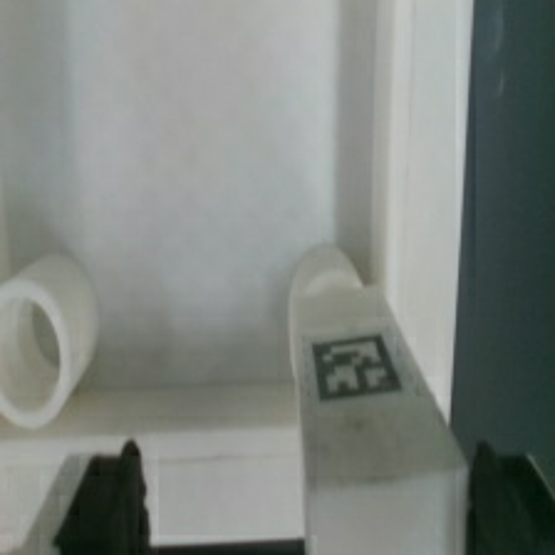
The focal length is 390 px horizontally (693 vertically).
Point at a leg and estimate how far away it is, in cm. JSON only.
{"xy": [362, 377], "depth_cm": 9.9}
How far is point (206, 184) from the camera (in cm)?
16.3
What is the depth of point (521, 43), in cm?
16.2
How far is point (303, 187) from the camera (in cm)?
16.5
